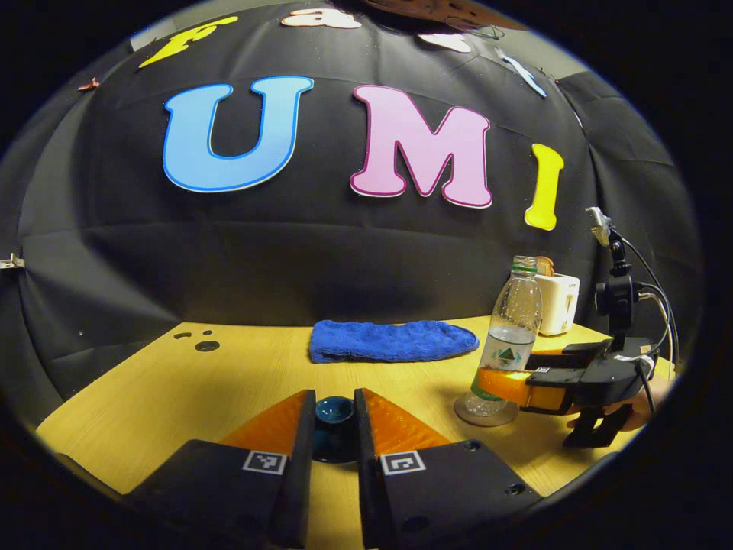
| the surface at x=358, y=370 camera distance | 39.6 cm |
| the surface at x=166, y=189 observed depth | 33.8 cm |
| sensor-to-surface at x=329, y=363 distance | 41.4 cm |
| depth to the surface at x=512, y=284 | 22.7 cm |
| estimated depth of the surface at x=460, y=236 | 52.9 cm |
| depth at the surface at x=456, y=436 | 21.5 cm |
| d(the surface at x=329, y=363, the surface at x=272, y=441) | 35.8 cm |
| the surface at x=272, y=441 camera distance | 7.4 cm |
